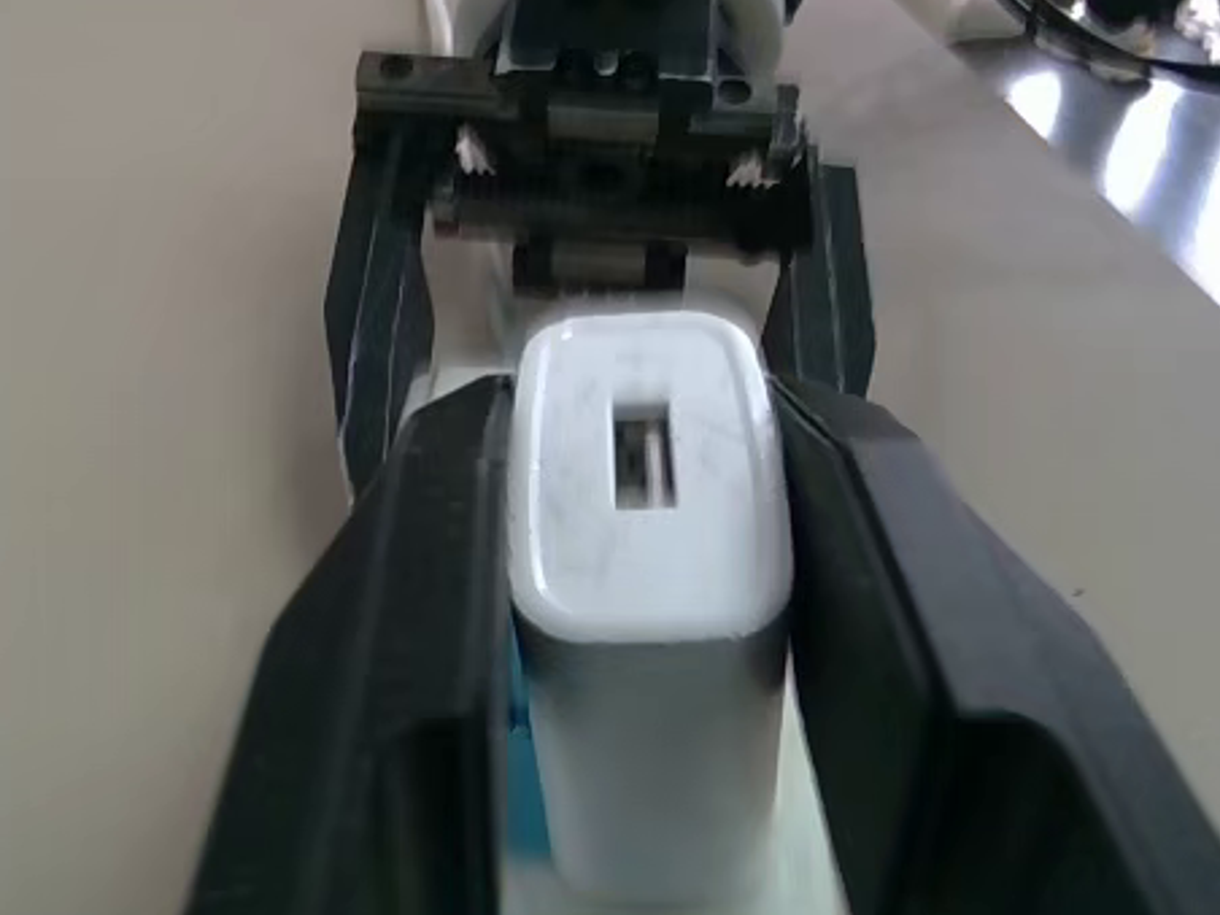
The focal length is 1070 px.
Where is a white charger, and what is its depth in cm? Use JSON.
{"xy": [643, 611], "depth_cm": 8.0}
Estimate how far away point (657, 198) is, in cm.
19.5
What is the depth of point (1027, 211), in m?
0.251
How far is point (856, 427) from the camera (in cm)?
8.8
